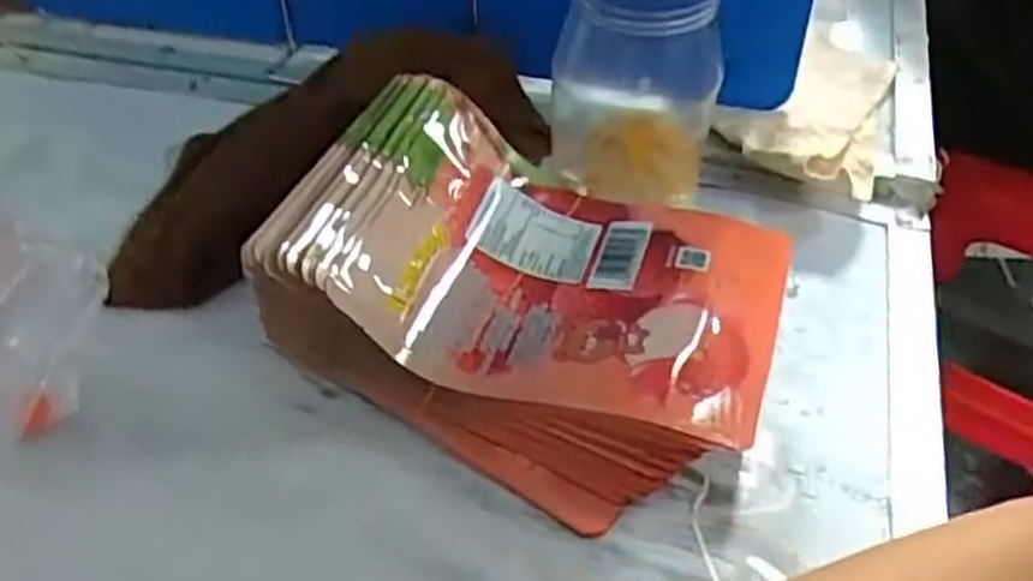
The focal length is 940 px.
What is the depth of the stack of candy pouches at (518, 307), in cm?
48.1
